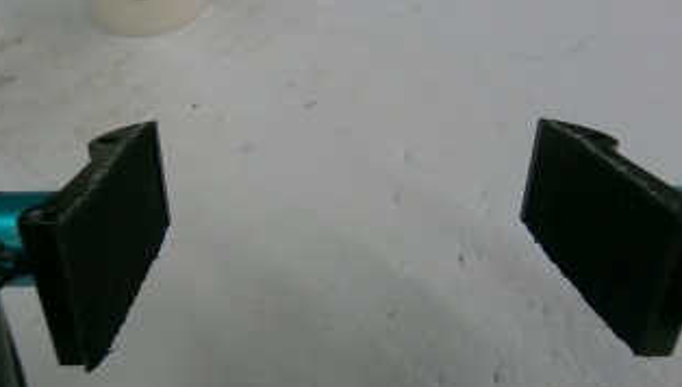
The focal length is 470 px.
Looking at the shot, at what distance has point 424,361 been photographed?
0.12m

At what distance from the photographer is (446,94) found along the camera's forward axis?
0.612 ft

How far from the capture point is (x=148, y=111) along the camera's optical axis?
0.569 feet

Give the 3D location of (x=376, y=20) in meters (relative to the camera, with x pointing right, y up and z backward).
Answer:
(0.017, 0.081, -0.219)

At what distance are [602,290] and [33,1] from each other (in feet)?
0.88

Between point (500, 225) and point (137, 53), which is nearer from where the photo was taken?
point (500, 225)

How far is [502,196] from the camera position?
6.10 inches

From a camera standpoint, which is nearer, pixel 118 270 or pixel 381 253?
pixel 118 270

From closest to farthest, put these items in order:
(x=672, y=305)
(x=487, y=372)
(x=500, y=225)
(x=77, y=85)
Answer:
(x=672, y=305), (x=487, y=372), (x=500, y=225), (x=77, y=85)

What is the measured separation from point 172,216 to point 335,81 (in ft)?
0.28

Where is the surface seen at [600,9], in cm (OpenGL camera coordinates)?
(12.5, 8.9, -23.2)

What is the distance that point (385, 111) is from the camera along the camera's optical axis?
0.18 metres

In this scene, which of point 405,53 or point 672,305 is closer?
point 672,305

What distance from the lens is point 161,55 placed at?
0.20m

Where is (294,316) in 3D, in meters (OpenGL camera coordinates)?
(-0.013, -0.032, -0.126)

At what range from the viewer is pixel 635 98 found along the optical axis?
0.19 meters

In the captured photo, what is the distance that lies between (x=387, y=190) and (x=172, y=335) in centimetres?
7.7

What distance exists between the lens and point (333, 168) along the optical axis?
15.9 cm

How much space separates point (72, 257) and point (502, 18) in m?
0.22

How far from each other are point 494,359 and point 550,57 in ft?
0.46

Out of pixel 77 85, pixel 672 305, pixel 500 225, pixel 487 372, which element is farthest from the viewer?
pixel 77 85

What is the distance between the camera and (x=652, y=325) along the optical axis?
78 millimetres

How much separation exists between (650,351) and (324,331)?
70 millimetres
